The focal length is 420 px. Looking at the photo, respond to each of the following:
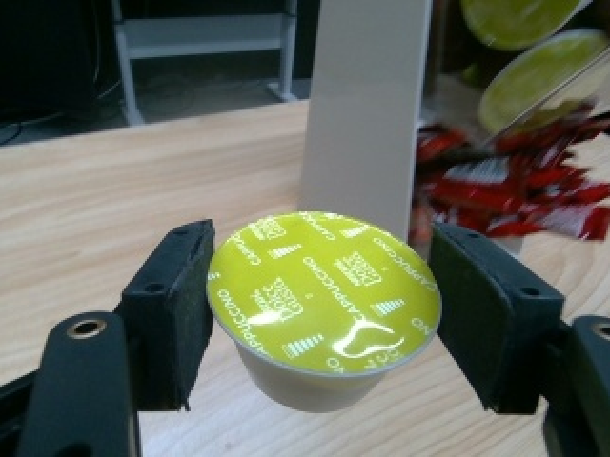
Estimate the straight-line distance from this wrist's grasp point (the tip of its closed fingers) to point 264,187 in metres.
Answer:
0.271

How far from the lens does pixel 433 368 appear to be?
0.842 feet

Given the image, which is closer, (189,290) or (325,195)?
(189,290)

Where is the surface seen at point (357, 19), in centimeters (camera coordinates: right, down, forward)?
(2.8, -11.4, 22.6)

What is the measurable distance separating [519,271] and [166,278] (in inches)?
2.48

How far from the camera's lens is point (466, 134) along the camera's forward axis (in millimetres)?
204

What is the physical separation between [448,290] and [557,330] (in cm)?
2.2

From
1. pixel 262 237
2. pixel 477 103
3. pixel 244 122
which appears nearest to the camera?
pixel 262 237

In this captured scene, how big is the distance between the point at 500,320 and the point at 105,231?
30.3cm

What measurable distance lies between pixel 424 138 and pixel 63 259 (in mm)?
252

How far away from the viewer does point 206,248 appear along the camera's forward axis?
0.088 meters

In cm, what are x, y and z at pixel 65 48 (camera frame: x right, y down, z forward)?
(-80.0, -60.2, 132.9)

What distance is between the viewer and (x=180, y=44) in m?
1.675

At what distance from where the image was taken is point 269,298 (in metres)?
0.077

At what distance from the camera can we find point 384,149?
239mm

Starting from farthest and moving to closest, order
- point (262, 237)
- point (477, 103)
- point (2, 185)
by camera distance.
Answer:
point (2, 185) > point (477, 103) > point (262, 237)

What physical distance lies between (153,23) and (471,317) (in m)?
1.820

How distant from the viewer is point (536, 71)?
0.563ft

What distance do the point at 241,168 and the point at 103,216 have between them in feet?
0.438

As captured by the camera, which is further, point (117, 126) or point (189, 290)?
point (117, 126)

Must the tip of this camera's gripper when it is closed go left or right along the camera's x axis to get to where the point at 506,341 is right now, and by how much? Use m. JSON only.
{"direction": "right", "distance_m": 0.030}

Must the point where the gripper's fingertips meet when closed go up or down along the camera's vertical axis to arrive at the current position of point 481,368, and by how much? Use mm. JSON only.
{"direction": "down", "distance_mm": 18}

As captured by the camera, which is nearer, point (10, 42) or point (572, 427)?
point (572, 427)

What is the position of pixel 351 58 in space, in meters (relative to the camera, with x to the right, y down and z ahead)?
(0.026, -0.098, 0.239)

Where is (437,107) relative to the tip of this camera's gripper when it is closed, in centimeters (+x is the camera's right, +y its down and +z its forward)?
(6.3, -6.8, 9.8)

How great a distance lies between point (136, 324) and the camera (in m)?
0.067

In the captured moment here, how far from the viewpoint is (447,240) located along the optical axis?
8.9 centimetres
